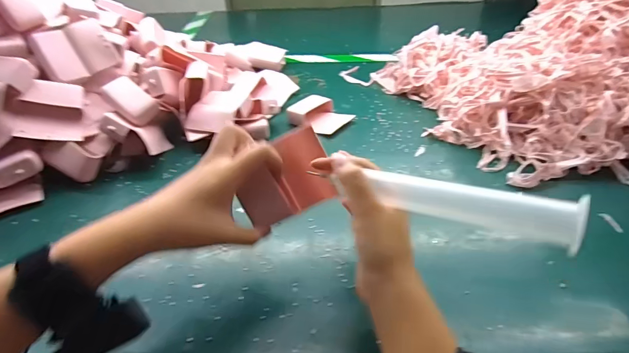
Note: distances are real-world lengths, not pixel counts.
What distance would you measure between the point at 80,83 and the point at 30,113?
7.5 cm

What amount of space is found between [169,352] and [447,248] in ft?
0.891

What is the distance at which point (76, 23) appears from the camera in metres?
0.499

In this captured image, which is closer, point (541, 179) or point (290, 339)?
point (290, 339)

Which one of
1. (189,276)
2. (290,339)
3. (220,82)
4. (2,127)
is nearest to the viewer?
(290,339)

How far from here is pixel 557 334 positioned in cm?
30.7

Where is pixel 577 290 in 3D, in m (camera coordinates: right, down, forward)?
(0.236, 0.103, 0.341)

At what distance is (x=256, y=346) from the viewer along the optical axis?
0.304 m

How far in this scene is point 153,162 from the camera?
519 millimetres

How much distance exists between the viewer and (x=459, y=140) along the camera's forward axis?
0.545 meters

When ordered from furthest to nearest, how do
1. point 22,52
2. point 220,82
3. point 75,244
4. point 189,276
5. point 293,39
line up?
point 293,39, point 220,82, point 22,52, point 189,276, point 75,244

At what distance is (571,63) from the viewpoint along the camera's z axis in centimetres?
49.0

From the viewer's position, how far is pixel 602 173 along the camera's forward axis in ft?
1.552

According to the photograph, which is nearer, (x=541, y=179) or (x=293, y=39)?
(x=541, y=179)

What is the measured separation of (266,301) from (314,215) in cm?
12.2

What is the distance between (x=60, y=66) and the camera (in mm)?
484

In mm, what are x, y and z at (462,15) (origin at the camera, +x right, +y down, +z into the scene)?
(668, -727, 1718)

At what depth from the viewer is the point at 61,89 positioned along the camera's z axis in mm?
482

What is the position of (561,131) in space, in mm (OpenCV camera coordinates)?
(314, -57, 483)

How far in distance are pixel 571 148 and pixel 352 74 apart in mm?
399

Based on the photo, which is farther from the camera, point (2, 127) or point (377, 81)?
point (377, 81)

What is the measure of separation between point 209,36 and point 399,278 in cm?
174.2

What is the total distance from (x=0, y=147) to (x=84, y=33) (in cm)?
17.7
